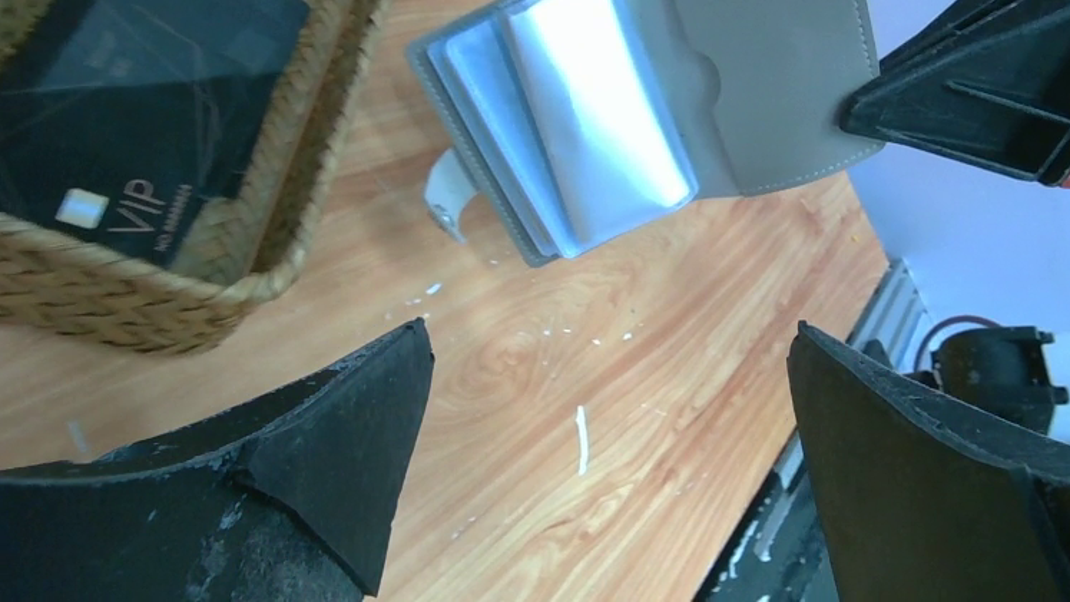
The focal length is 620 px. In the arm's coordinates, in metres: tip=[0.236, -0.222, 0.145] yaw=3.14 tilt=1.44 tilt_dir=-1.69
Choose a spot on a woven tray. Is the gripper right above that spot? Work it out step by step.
Woven tray: pixel (75, 290)
Where the gripper would land: (367, 434)
Offset right in the picture ≈ -0.099 m
Offset up in the picture ≈ 0.012 m
Picture right, in the arm's axes = (cos(yaw), sin(yaw)) = (cos(3.14), sin(3.14)) = (-1.000, 0.002)
Picture up, in the arm's axes = (-sin(yaw), cos(yaw)) = (-0.002, -1.000)
Move = offset right * picture right + offset up * picture up = -0.099 * (-1.000, 0.002) + 0.012 * (-0.002, -1.000) = (0.099, -0.012) m
Target = tip + move = (0.236, -0.222) + (0.099, -0.012) = (0.335, -0.234) m
Length of the move = sqrt(0.099^2 + (-0.012)^2) = 0.100 m
Lined up (within 0.02 m)? 0.100 >= 0.02, so no
